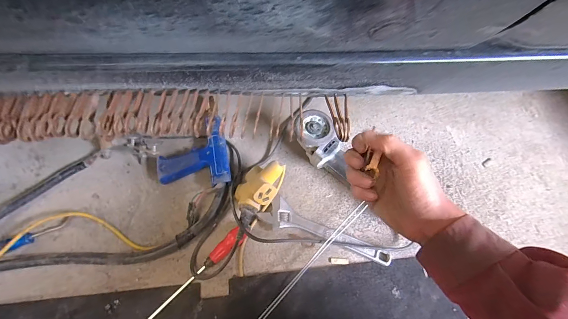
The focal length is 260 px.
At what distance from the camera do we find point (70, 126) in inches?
10.79

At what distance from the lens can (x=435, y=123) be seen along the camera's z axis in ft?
2.268

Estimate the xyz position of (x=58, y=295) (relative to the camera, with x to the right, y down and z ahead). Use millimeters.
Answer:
(-420, 254, 492)

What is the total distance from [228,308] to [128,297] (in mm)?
187

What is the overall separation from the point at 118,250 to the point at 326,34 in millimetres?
569

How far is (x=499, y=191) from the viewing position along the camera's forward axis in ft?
2.036

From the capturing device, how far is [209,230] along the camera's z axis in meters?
0.541

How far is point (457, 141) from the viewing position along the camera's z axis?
67.8 cm

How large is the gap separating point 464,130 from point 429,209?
563 mm

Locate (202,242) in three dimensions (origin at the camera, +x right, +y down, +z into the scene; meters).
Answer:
(-0.165, 0.169, 0.535)

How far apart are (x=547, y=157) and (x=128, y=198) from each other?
102.1 centimetres

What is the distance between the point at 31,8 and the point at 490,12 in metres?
0.297

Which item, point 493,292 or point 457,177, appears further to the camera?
point 457,177

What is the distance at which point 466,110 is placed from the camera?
2.338 feet

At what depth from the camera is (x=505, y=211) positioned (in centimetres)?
60.6

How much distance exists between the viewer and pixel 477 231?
0.793ft

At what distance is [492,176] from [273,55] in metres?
0.671

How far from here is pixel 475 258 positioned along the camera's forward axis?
0.232 meters

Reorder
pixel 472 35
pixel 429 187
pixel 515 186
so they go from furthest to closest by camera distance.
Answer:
pixel 515 186 > pixel 429 187 > pixel 472 35

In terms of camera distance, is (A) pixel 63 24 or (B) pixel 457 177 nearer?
(A) pixel 63 24

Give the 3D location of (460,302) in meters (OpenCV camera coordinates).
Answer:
(0.159, 0.129, 0.238)

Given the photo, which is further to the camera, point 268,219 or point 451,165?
point 451,165

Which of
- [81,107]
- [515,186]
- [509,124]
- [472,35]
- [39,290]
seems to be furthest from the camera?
[509,124]
